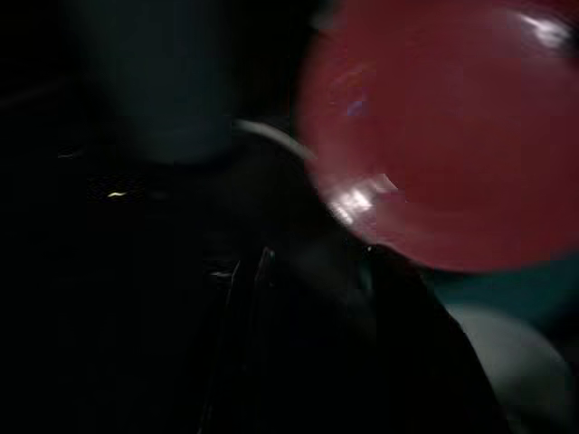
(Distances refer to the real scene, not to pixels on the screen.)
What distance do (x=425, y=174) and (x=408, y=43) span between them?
0.283 ft

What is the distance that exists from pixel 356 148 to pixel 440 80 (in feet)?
0.225

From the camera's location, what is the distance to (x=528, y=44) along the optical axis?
0.220 meters

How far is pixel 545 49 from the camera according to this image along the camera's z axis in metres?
0.218

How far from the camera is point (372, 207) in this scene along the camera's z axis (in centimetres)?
24.2

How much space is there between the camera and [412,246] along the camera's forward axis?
9.20 inches

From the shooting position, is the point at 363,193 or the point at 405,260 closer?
the point at 405,260

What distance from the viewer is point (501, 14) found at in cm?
22.2

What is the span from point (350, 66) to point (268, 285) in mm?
194

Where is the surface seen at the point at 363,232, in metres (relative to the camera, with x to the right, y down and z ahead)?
(0.046, 0.012, 0.235)

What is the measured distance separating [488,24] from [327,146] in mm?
123

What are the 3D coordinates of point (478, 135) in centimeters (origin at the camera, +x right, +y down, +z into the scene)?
(11.8, -5.0, 23.1)

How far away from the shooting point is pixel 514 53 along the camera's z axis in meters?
0.223

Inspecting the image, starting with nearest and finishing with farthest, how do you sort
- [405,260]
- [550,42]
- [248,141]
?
1. [405,260]
2. [550,42]
3. [248,141]

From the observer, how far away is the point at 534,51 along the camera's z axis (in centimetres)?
21.9

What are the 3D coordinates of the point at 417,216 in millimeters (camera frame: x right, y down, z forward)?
(83, 1, 240)

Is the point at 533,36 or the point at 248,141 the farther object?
the point at 248,141

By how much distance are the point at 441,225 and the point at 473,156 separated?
0.048 metres

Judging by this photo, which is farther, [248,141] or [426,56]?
[248,141]

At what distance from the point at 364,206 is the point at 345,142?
1.78 inches

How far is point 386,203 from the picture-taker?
244 millimetres

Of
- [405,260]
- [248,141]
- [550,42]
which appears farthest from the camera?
[248,141]

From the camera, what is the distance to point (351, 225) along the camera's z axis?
23.5cm
